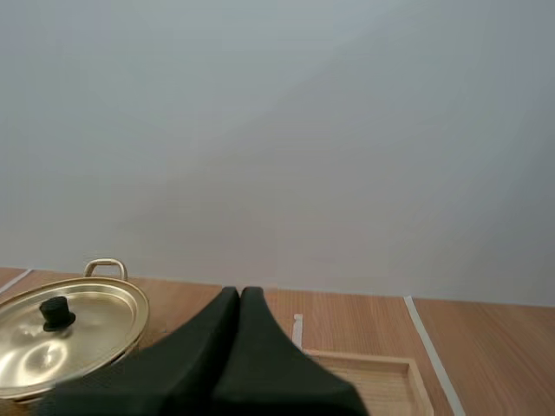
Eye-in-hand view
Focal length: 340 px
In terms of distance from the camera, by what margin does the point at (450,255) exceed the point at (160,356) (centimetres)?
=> 41 cm
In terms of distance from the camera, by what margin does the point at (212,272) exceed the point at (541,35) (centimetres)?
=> 15 cm
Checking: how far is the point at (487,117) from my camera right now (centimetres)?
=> 41 cm
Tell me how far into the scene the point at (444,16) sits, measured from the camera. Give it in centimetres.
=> 37 cm
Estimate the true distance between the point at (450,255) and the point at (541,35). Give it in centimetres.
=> 28 cm
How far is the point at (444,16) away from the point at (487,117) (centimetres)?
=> 13 cm
